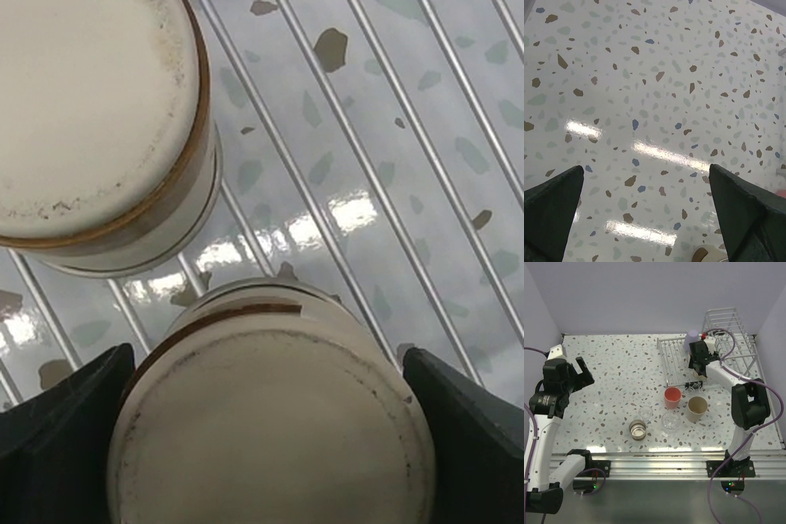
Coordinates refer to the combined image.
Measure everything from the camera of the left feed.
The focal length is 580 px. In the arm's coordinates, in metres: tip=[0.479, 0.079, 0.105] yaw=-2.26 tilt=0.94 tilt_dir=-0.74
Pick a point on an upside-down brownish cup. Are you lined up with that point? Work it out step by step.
Upside-down brownish cup: pixel (273, 504)
Going straight down, the gripper lands at: (271, 363)
Gap right in the image ≈ -0.003 m
Gap up in the image ≈ -0.023 m
Image right, in the arm's axes = (cos(yaw), sin(yaw)) = (cos(-2.26), sin(-2.26)) = (-0.636, -0.772)
Image up, in the arm's axes = (-sin(yaw), cos(yaw)) = (0.772, -0.636)
Move = gap right × image right + gap up × image up = -0.003 × (-0.636, -0.772) + (-0.023) × (0.772, -0.636) = (-0.016, 0.017) m
New position = tip + move = (0.479, 0.079) + (-0.016, 0.017) = (0.463, 0.096) m
Distance to move = √((-0.016)² + 0.017²) = 0.023 m
Lined up (within 0.02 m)? 0.023 ≥ 0.02, so no
